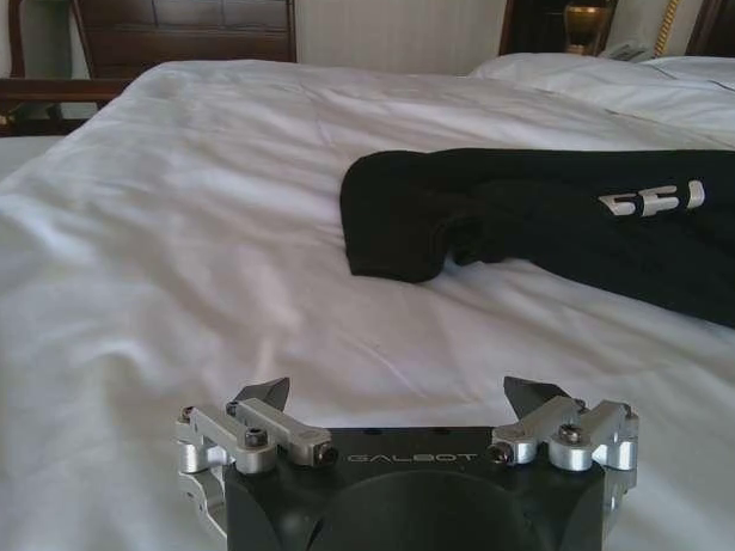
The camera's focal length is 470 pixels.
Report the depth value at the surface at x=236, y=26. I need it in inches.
roughly 105.4 in
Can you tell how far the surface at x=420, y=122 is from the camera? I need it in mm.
roughly 826 mm
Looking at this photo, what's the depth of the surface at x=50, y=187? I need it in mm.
roughly 485 mm
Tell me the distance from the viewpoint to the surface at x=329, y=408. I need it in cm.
roughly 24.1 cm
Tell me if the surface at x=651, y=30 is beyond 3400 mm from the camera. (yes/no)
no
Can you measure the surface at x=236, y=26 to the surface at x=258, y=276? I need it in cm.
roughly 280.9 cm
